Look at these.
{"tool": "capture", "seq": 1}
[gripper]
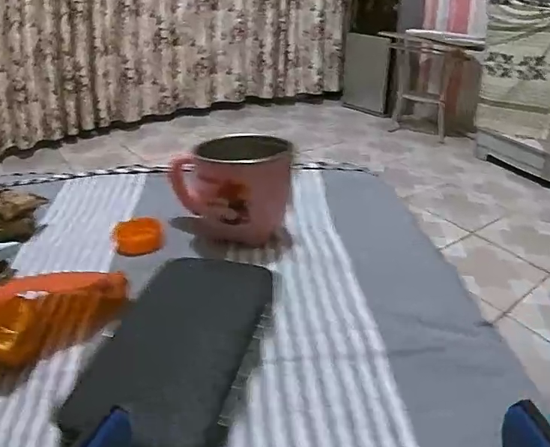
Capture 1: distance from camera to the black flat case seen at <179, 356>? 22.0 centimeters.
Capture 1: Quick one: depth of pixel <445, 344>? 24.8 centimeters.
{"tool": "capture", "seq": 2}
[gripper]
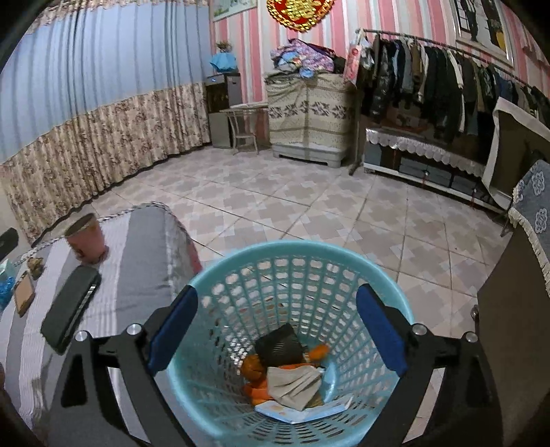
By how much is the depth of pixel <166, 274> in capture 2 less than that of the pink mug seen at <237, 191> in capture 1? 5.8 centimeters.
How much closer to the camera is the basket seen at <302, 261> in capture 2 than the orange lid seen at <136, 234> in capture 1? 7.4 centimeters.
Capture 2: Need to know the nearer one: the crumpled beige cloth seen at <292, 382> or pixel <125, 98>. The crumpled beige cloth seen at <292, 382>.
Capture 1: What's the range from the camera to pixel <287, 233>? 36.5 centimeters.
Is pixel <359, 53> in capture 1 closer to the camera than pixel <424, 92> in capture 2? No.
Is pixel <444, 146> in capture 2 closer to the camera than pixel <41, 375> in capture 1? No.
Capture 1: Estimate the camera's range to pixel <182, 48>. 244.5 centimeters.
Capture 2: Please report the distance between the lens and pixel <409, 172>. 151.2 centimeters.
